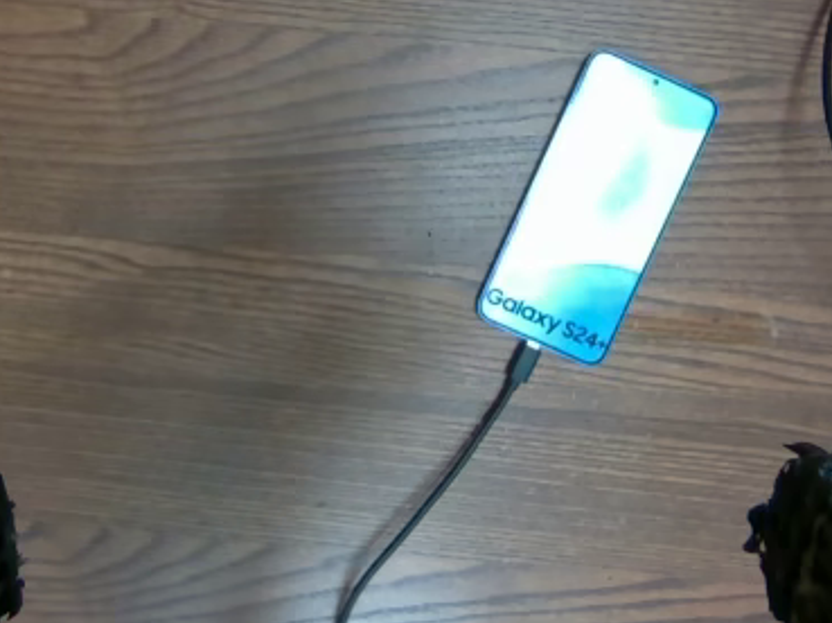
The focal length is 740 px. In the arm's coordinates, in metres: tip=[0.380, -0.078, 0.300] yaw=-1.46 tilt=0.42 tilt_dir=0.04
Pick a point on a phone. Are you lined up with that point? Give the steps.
Phone: at (634, 123)
Spot straight below the gripper: (351, 295)
Gap right in the image ≈ 0.150 m
Gap up in the image ≈ 0.094 m
Image right, in the arm's axes = (cos(yaw), sin(yaw)) = (cos(-1.46), sin(-1.46)) = (0.111, -0.994)
Image up, in the arm's axes = (-sin(yaw), cos(yaw)) = (0.994, 0.111)
Move = gap right × image right + gap up × image up = 0.150 × (0.111, -0.994) + 0.094 × (0.994, 0.111) = (0.110, -0.139) m
Target = tip + move = (0.380, -0.078) + (0.110, -0.139) = (0.490, -0.217) m
Length of the move = √(0.110² + (-0.139)²) = 0.177 m
Lined up (within 0.02 m)? 0.177 ≥ 0.02, so no
